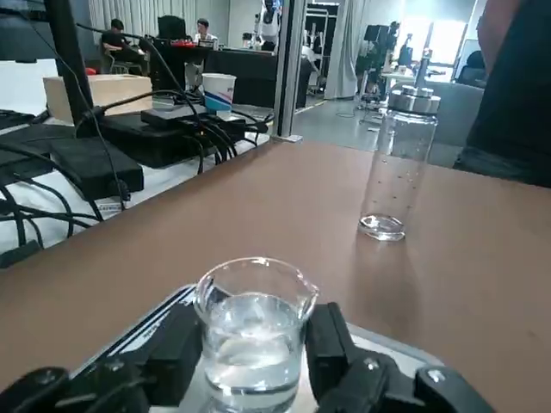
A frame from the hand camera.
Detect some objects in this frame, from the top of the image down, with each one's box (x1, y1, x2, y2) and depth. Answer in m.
grey curtain: [325, 0, 369, 99]; 5.963 m
paper cup: [202, 73, 236, 111]; 0.696 m
cardboard box: [43, 74, 152, 123]; 0.804 m
clear glass bottle: [359, 86, 440, 241]; 0.353 m

